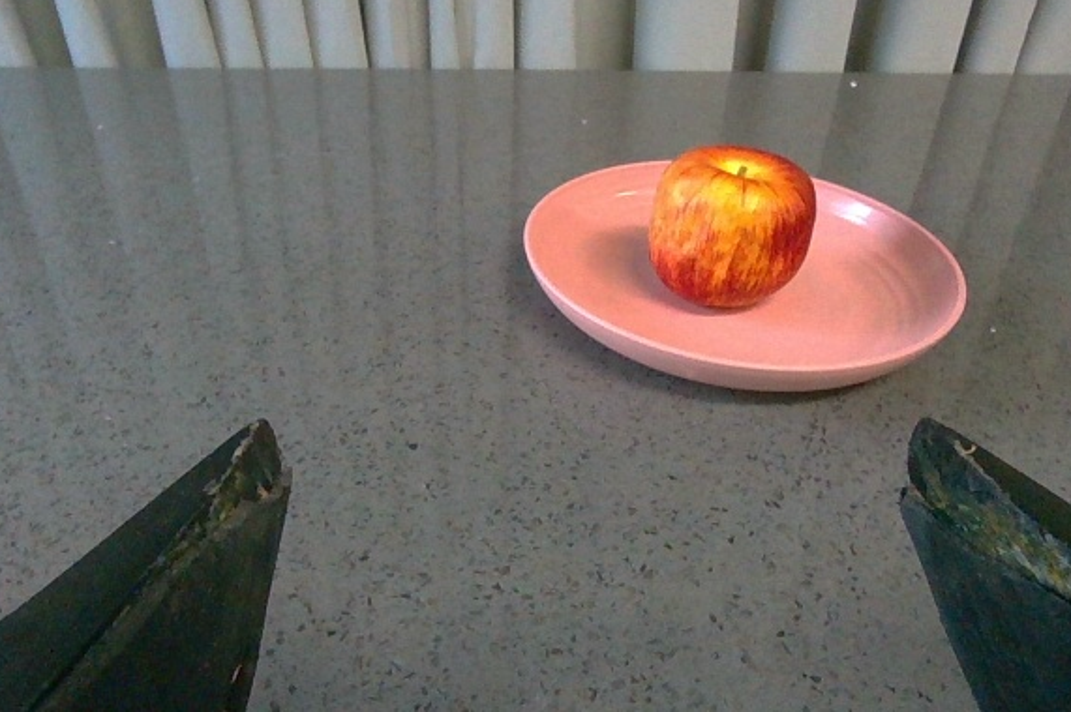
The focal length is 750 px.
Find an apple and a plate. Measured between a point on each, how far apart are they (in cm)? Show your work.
Apple: at (732, 207), depth ≈ 30.1 cm
Plate: at (874, 298), depth ≈ 34.6 cm
Difference in the image plane ≈ 8.9 cm
Depth difference = 34.6 - 30.1 = 4.5 cm
Total distance = √(difference in the image plane² + depth difference²) = √(8.9² + 4.5²) = 10.0 cm
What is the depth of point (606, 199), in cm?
41.2
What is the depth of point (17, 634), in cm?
6.3
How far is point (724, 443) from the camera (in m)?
0.267
